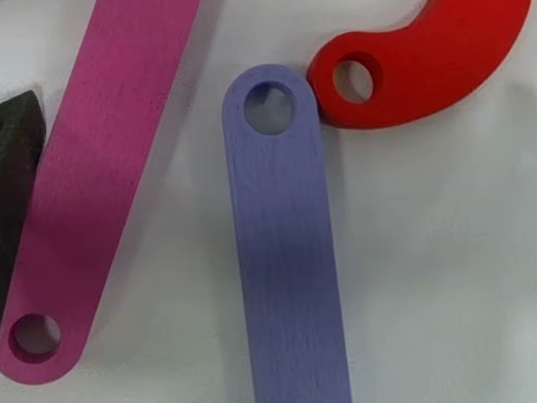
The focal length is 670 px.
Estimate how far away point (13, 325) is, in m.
0.117
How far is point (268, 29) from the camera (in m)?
0.131
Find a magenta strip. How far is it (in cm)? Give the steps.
Position in the image: (133, 41)
Edge pixels: (77, 59), (170, 91)
Size in the image = √((170 - 77)² + (91 - 59)²) = 98 px
Real size ≈ 1.8 cm
Depth = focal length × real size / size in the image = 670 × 1.8 / 98 = 12.3 cm
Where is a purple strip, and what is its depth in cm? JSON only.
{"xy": [287, 278], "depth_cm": 12.4}
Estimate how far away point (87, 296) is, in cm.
11.9
